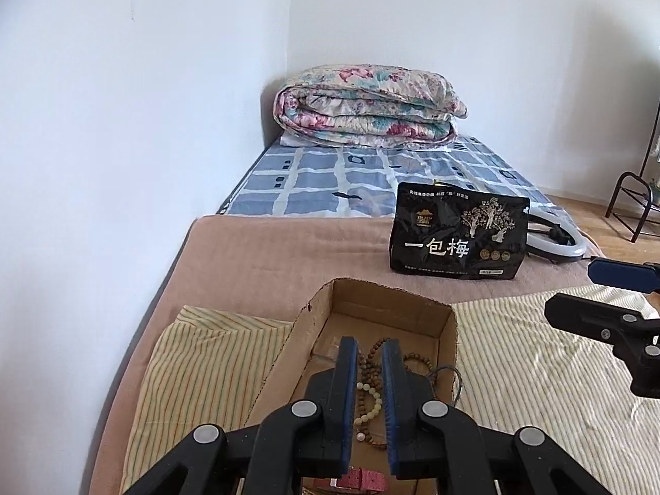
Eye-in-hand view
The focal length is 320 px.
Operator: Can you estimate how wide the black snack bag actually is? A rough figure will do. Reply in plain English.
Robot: Roughly 15 cm.
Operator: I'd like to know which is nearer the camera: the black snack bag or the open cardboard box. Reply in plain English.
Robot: That's the open cardboard box.
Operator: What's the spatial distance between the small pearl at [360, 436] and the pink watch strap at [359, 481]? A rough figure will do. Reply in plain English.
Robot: approx 8 cm
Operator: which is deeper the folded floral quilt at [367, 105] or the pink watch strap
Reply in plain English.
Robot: It's the folded floral quilt.
